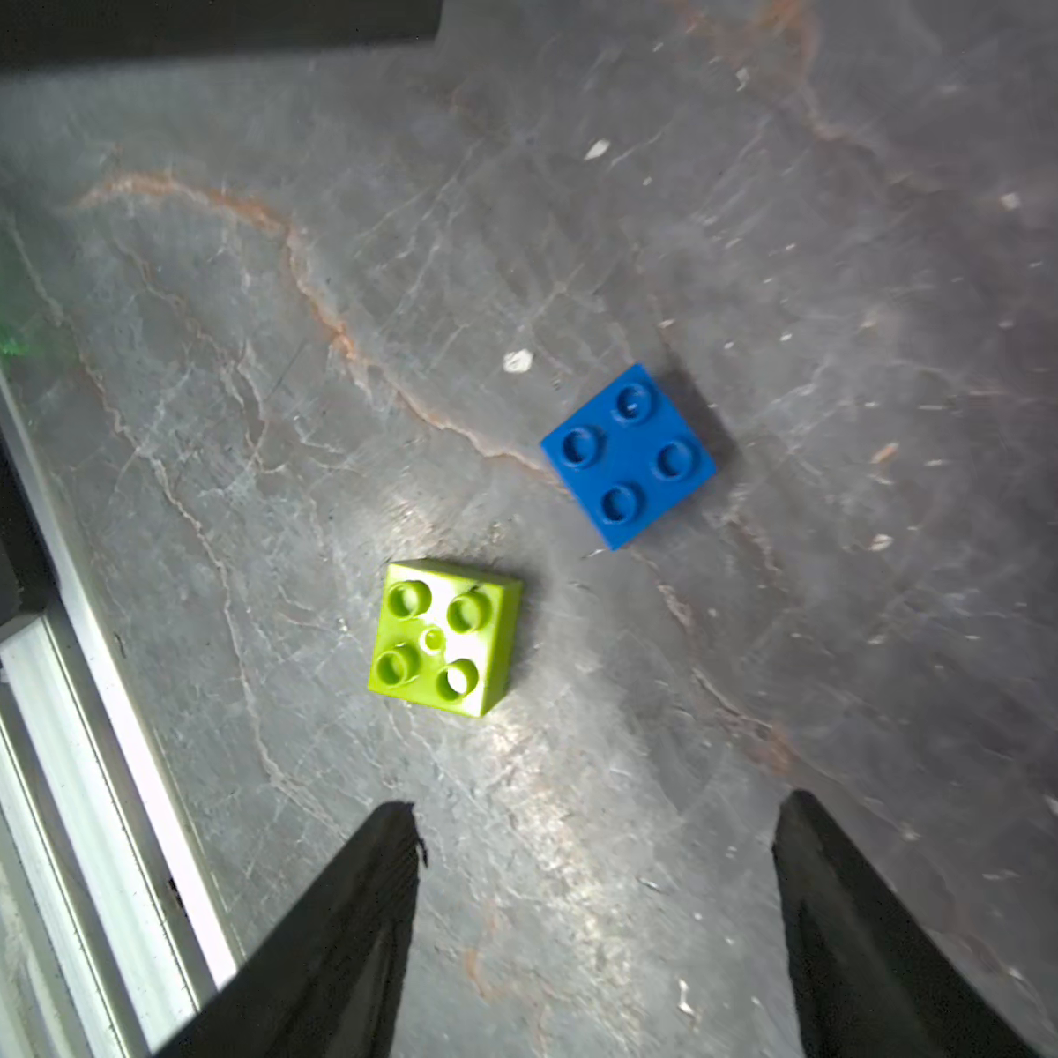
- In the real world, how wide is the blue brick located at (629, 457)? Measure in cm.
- 3.1 cm or so.
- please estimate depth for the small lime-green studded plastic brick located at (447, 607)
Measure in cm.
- That's 14.7 cm.
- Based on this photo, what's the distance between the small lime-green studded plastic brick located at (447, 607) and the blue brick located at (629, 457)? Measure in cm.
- I get 5.7 cm.
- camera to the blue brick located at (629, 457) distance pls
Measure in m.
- Approximately 0.143 m.
